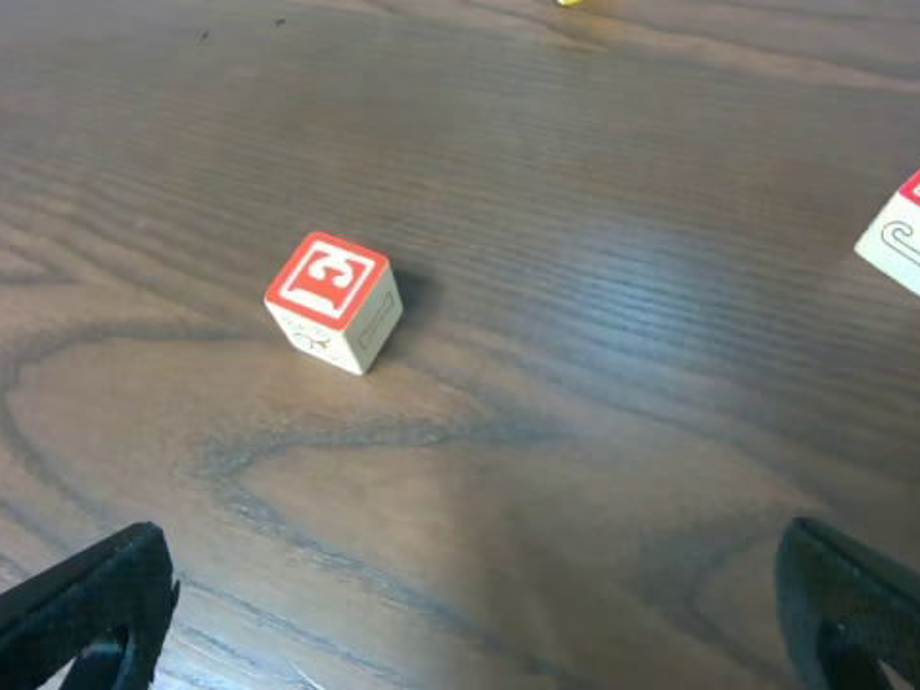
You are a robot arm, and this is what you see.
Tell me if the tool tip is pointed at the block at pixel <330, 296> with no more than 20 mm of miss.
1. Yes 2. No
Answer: 2
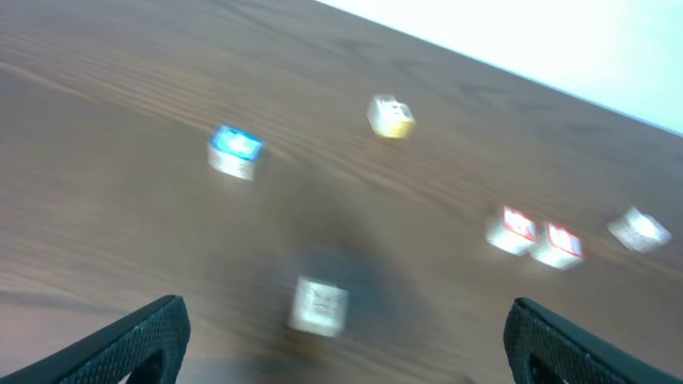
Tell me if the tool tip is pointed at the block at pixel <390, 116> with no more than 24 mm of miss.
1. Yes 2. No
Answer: 2
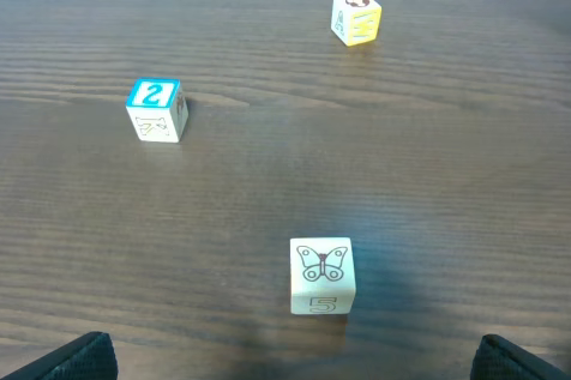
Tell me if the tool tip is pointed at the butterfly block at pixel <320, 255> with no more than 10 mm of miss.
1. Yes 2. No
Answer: 2
